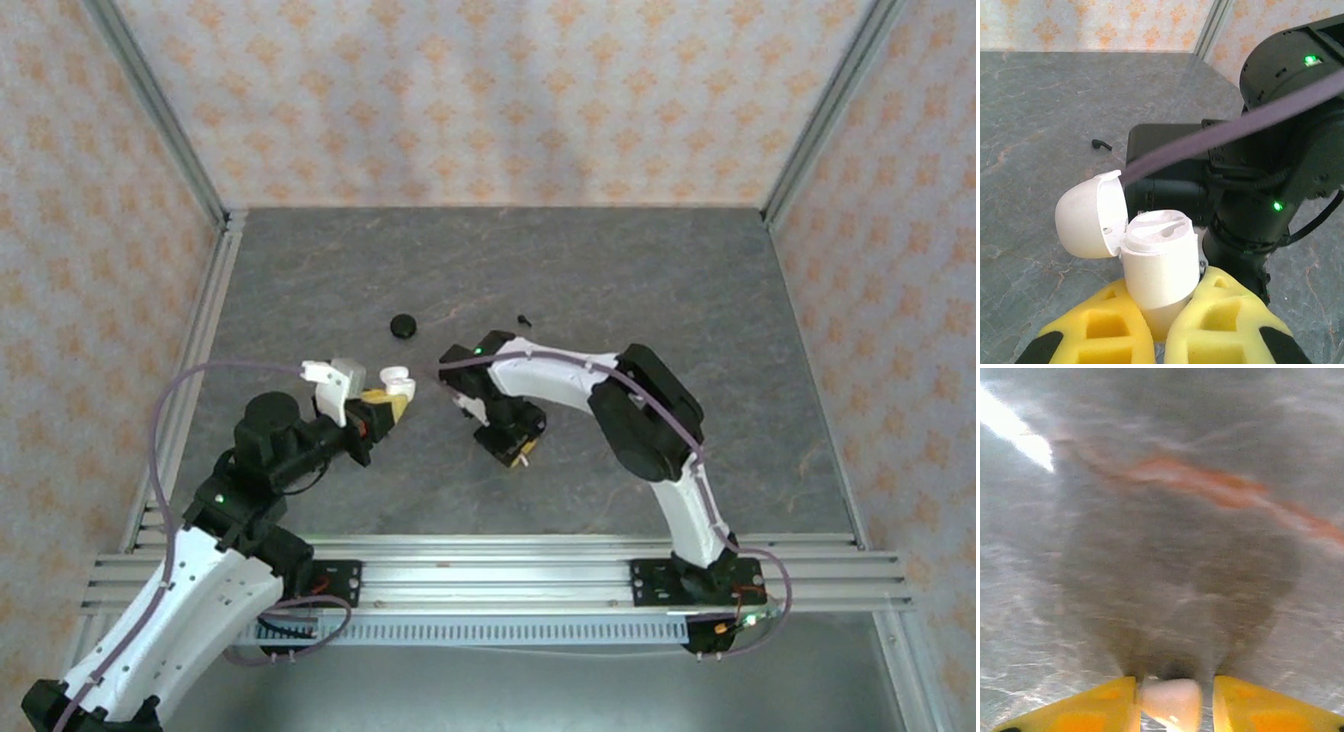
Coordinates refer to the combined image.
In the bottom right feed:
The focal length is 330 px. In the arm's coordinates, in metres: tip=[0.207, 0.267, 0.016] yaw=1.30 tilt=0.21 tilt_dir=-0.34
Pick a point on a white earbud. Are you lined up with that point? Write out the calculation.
White earbud: at (1171, 705)
Where the gripper would land: (1179, 691)
Gap right in the picture ≈ -0.002 m
Gap up in the picture ≈ 0.003 m
Picture right, in the arm's axes = (cos(yaw), sin(yaw)) = (cos(1.30), sin(1.30)) = (0.267, 0.964)
Picture up, in the arm's axes = (-sin(yaw), cos(yaw)) = (-0.964, 0.267)
Move = gap right × picture right + gap up × picture up = -0.002 × (0.267, 0.964) + 0.003 × (-0.964, 0.267) = (-0.003, -0.001) m
Target = tip + move = (0.207, 0.267) + (-0.003, -0.001) = (0.204, 0.266) m
Length of the move = √((-0.003)² + (-0.001)²) = 0.003 m
Lined up (within 0.02 m)? 0.003 < 0.02, so yes
